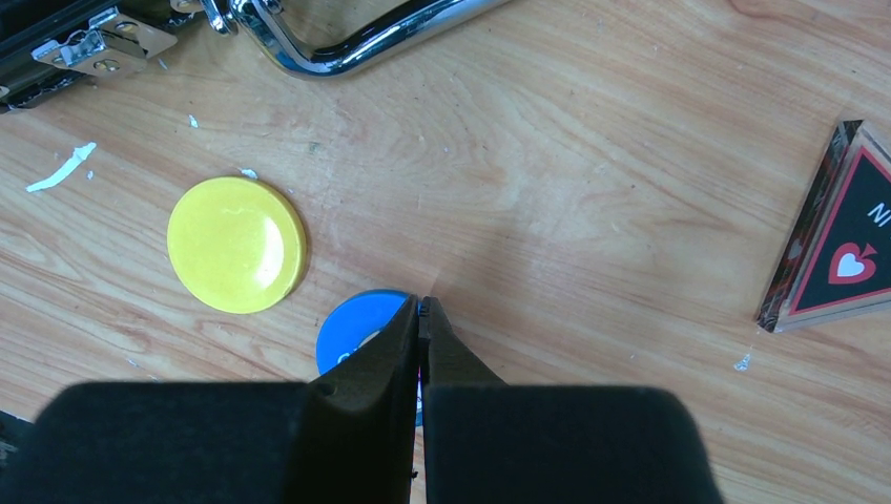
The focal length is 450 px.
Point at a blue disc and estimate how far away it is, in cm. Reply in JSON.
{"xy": [358, 327], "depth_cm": 16.3}
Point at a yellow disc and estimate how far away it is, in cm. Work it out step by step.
Location: (239, 245)
Edge pixels: (167, 245), (307, 245)
Size in the image = 307 - 167 = 140 px
Physical size ≈ 5.1 cm
Depth = focal length × physical size / size in the image = 450 × 5.1 / 140 = 16.4 cm
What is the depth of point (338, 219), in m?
0.161
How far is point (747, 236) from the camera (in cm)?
15.2
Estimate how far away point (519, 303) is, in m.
0.162
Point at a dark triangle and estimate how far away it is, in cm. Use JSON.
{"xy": [842, 253], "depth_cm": 14.3}
